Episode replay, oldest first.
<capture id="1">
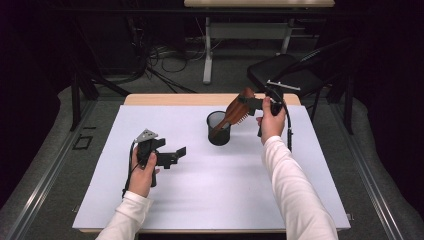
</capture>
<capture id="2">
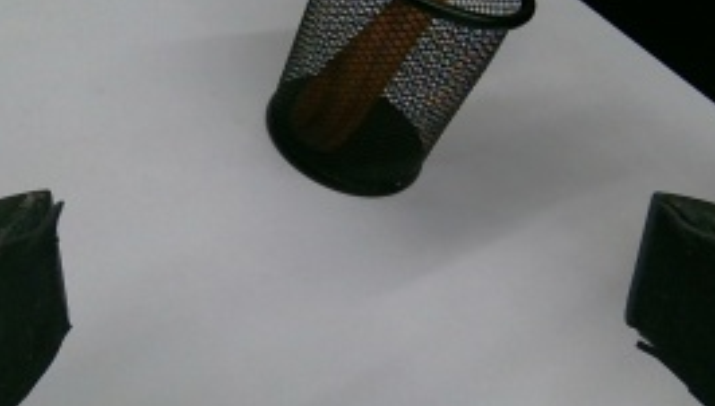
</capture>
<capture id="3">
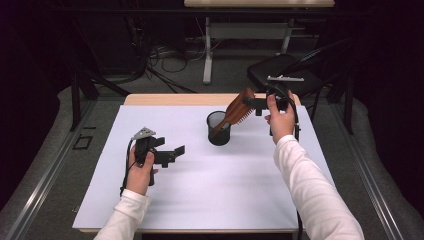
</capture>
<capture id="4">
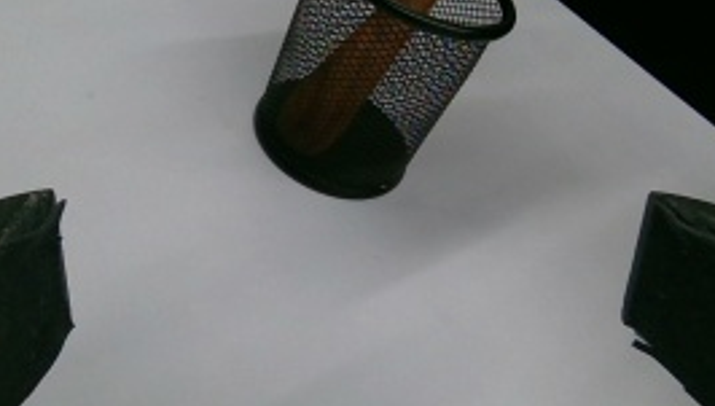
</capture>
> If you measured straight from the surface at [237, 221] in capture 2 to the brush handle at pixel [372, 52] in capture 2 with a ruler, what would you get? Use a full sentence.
Measured in 3D, the distance from the surface at [237, 221] in capture 2 to the brush handle at pixel [372, 52] in capture 2 is 8.5 cm.
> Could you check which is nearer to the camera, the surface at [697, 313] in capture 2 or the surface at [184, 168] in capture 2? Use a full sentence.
The nearer to the camera, of the surface at [697, 313] in capture 2 and the surface at [184, 168] in capture 2, is the surface at [697, 313] in capture 2.
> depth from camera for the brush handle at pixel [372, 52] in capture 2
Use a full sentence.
The brush handle at pixel [372, 52] in capture 2 sits 22.4 cm from the camera.
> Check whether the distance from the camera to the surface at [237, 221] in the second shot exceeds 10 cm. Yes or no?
yes
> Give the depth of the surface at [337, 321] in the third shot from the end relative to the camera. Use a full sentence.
Measured from the camera, the surface at [337, 321] in the third shot from the end is 22.2 cm away.
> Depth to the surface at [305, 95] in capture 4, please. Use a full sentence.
The depth of the surface at [305, 95] in capture 4 is 25.2 cm.
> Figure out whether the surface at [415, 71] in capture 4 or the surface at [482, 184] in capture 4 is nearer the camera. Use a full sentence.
Of the surface at [482, 184] in capture 4 and the surface at [415, 71] in capture 4, the camera is closer to the surface at [415, 71] in capture 4.
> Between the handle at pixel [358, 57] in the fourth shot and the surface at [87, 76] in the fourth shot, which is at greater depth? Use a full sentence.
Between the handle at pixel [358, 57] in the fourth shot and the surface at [87, 76] in the fourth shot, the greater distance from the camera belongs to the surface at [87, 76] in the fourth shot.
